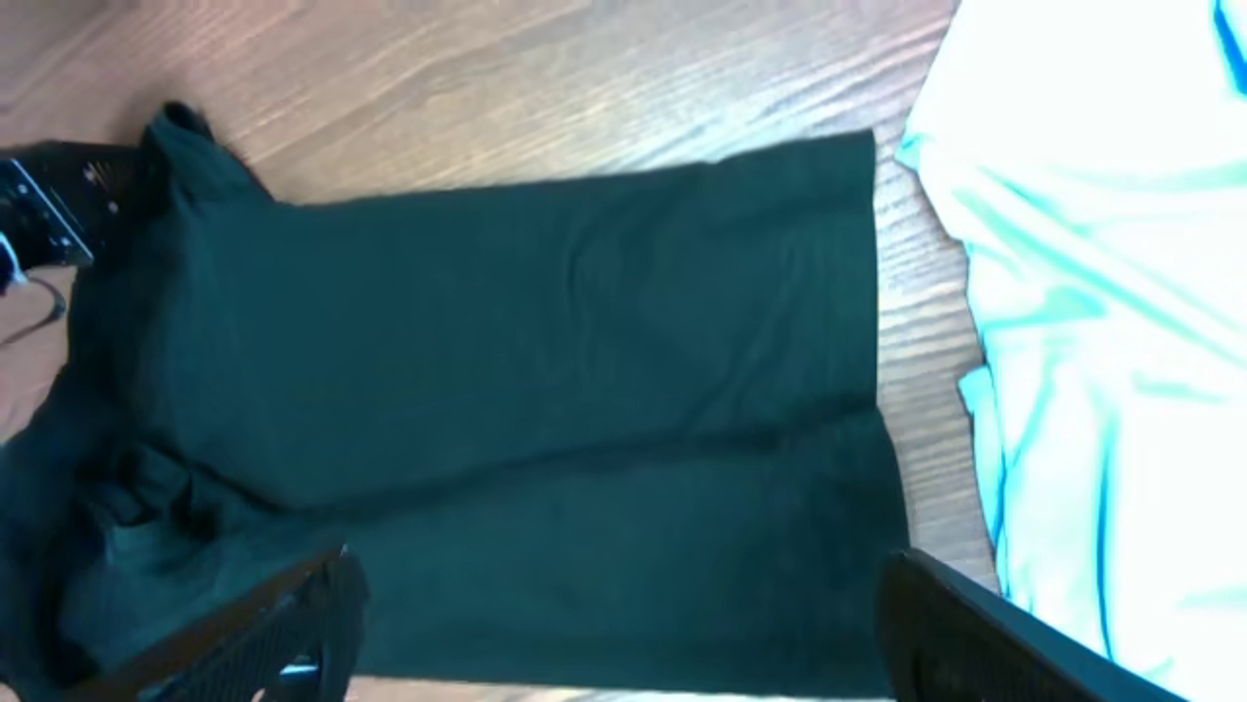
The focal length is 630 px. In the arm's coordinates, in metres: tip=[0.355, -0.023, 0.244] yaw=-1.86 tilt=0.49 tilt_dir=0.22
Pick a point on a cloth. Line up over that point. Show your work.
Cloth: pixel (521, 383)
Going straight down, the gripper lands at: (739, 412)
Error right in the picture ≈ -0.127 m
Error up in the picture ≈ 0.012 m
Picture right, in the arm's axes = (cos(yaw), sin(yaw)) = (cos(-1.86), sin(-1.86)) = (-0.285, -0.958)
Picture up, in the arm's axes = (-sin(yaw), cos(yaw)) = (0.958, -0.285)
Move = error right × picture right + error up × picture up = -0.127 × (-0.285, -0.958) + 0.012 × (0.958, -0.285) = (0.048, 0.118) m
Target = tip + move = (0.355, -0.023) + (0.048, 0.118) = (0.403, 0.095) m
Distance to move = √(0.048² + 0.118²) = 0.127 m
Lined up before the move (within 0.02 m)? 0.127 ≥ 0.02, so no
